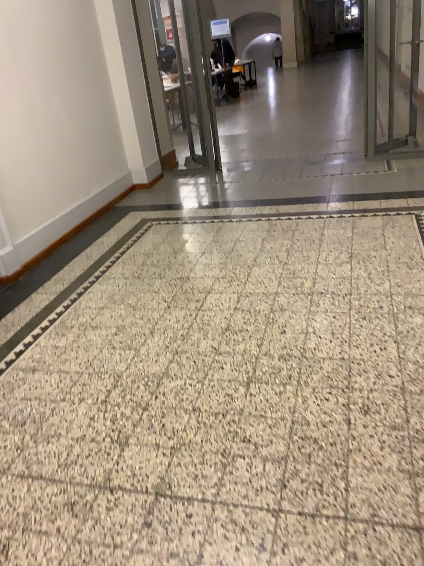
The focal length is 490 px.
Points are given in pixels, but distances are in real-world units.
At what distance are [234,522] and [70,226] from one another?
10.6 ft

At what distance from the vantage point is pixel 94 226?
14.1 feet

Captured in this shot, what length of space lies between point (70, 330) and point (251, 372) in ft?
3.59

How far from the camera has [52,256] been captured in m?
3.78

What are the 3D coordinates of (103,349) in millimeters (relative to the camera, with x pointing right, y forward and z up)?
(-551, 2490, -334)

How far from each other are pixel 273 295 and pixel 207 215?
5.45ft

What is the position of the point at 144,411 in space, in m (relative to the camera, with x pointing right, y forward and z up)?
(-0.27, 2.01, -0.52)

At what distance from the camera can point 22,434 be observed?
6.51ft

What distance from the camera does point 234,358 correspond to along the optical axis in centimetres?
228

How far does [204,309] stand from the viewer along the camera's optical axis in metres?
2.72

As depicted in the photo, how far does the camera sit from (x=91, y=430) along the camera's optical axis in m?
1.95

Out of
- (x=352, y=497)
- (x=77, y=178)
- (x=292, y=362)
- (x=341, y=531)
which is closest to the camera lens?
(x=341, y=531)

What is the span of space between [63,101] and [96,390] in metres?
2.88

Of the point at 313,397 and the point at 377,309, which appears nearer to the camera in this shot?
the point at 313,397

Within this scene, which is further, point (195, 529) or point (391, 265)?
point (391, 265)

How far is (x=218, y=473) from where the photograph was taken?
1.67 metres

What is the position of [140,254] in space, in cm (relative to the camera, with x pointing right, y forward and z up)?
(-52, 357, 21)

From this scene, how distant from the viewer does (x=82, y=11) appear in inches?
176

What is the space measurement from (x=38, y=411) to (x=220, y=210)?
2.61 metres

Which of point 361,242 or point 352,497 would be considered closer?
point 352,497

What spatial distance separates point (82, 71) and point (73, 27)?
1.19 feet

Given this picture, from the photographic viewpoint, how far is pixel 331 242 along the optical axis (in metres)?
3.34

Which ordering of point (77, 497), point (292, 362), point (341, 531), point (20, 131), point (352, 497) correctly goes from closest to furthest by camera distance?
1. point (341, 531)
2. point (352, 497)
3. point (77, 497)
4. point (292, 362)
5. point (20, 131)
